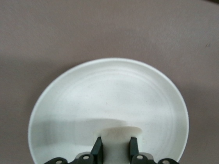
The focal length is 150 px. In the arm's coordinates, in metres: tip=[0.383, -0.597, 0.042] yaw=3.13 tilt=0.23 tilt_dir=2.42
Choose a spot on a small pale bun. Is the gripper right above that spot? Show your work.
Small pale bun: pixel (116, 145)
Where the gripper would land: (116, 152)
Error right in the picture ≈ -0.001 m
Error up in the picture ≈ 0.014 m
Picture right, in the arm's axes = (cos(yaw), sin(yaw)) = (cos(3.13), sin(3.13)) = (-1.000, 0.012)
Picture up, in the arm's axes = (-sin(yaw), cos(yaw)) = (-0.012, -1.000)
Move = error right × picture right + error up × picture up = -0.001 × (-1.000, 0.012) + 0.014 × (-0.012, -1.000) = (0.001, -0.014) m
Goal = tip + move = (0.383, -0.597) + (0.001, -0.014) = (0.384, -0.611) m
Length of the move = √(0.001² + (-0.014)²) = 0.014 m
Lined up (within 0.02 m)? 0.014 < 0.02, so yes
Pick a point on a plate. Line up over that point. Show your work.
Plate: pixel (109, 93)
Where the gripper would land: (116, 152)
Error right in the picture ≈ -0.004 m
Error up in the picture ≈ 0.057 m
Picture right, in the arm's axes = (cos(yaw), sin(yaw)) = (cos(3.13), sin(3.13)) = (-1.000, 0.012)
Picture up, in the arm's axes = (-sin(yaw), cos(yaw)) = (-0.012, -1.000)
Move = error right × picture right + error up × picture up = -0.004 × (-1.000, 0.012) + 0.057 × (-0.012, -1.000) = (0.003, -0.057) m
Goal = tip + move = (0.383, -0.597) + (0.003, -0.057) = (0.386, -0.654) m
Length of the move = √(0.003² + (-0.057)²) = 0.057 m
Lined up to begin with (within 0.02 m)? 0.057 ≥ 0.02, so no
